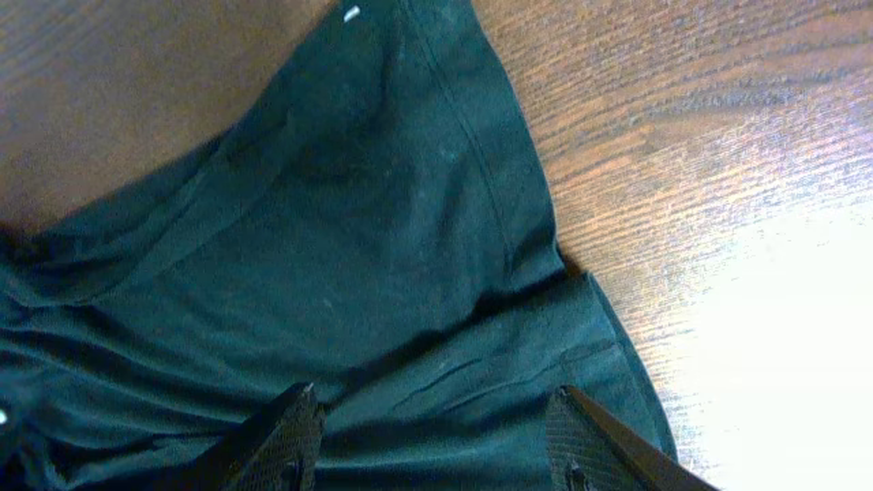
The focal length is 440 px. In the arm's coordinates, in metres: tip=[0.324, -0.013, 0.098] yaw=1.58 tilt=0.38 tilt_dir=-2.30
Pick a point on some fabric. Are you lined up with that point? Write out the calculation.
Fabric: pixel (329, 257)
Spot straight below the gripper: (502, 284)
Gap right in the picture ≈ -0.086 m
Gap up in the picture ≈ 0.006 m
Picture right, in the arm's axes = (cos(yaw), sin(yaw)) = (cos(1.58), sin(1.58)) = (-0.009, 1.000)
Picture up, in the arm's axes = (-sin(yaw), cos(yaw)) = (-1.000, -0.009)
Move = gap right × picture right + gap up × picture up = -0.086 × (-0.009, 1.000) + 0.006 × (-1.000, -0.009) = (-0.005, -0.086) m
Goal = tip + move = (0.324, -0.013) + (-0.005, -0.086) = (0.319, -0.099) m
Distance to move = √((-0.005)² + (-0.086)²) = 0.086 m
Lined up (within 0.02 m)? 0.086 ≥ 0.02, so no
